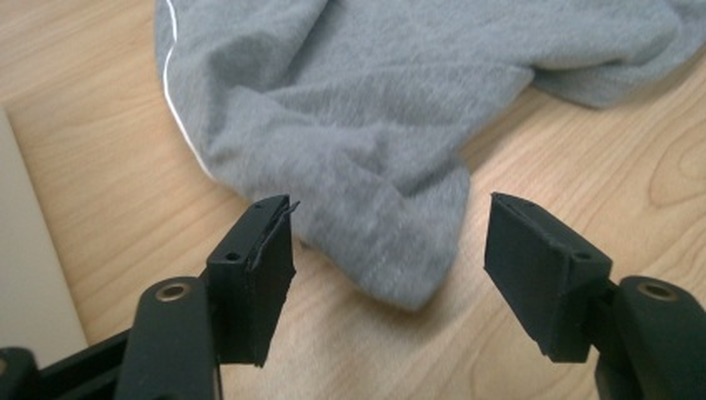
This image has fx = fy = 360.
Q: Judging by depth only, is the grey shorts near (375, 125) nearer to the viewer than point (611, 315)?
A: Nope
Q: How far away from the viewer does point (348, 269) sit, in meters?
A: 0.122
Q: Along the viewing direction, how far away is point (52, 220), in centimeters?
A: 17.3
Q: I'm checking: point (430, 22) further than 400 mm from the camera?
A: Nope
